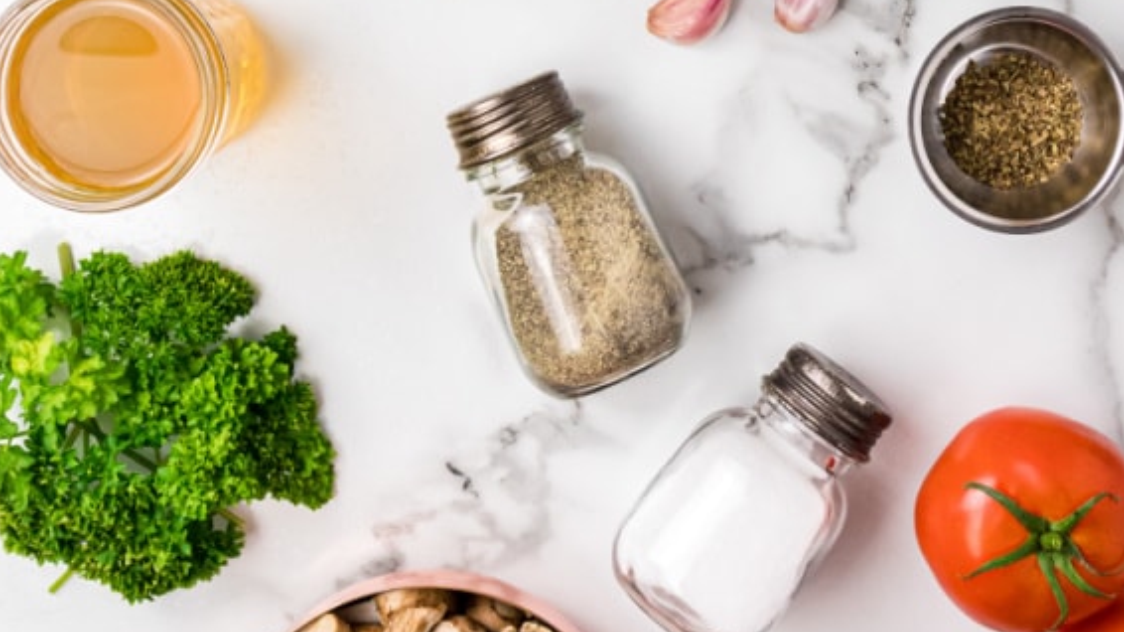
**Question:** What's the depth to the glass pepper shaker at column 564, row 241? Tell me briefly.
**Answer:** Roughly 65.9 centimetres from the viewpoint.

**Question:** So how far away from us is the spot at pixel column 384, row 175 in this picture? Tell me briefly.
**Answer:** Roughly 69.2 centimetres.

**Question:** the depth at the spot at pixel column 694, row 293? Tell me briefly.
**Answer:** Approximately 69.3 centimetres.

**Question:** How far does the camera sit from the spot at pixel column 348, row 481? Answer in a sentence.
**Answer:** The depth is 69.5 centimetres.

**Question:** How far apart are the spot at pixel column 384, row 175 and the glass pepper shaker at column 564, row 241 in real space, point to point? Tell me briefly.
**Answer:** Approximately 6.9 centimetres.

